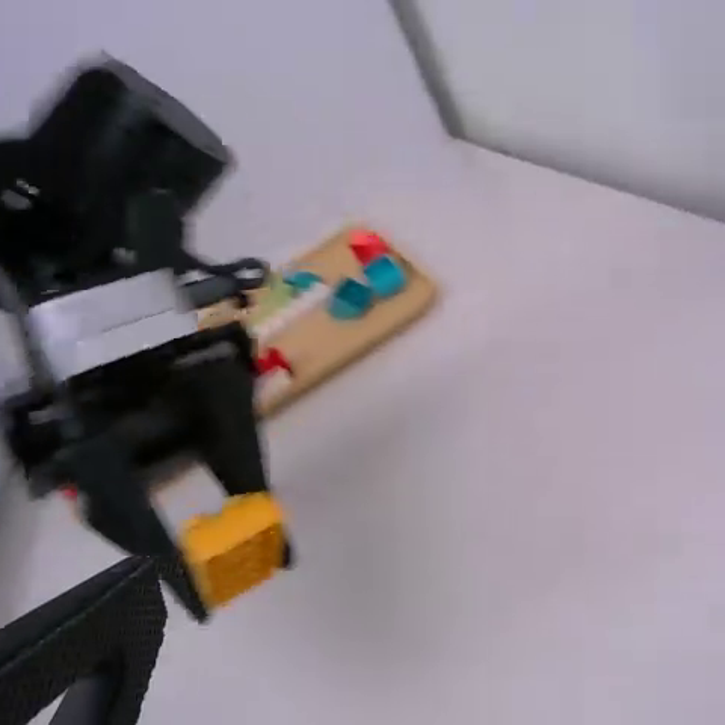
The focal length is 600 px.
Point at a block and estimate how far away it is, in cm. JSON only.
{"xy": [384, 272], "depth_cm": 57.7}
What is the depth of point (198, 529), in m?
0.21
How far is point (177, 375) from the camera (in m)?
0.24
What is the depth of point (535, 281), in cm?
50.1
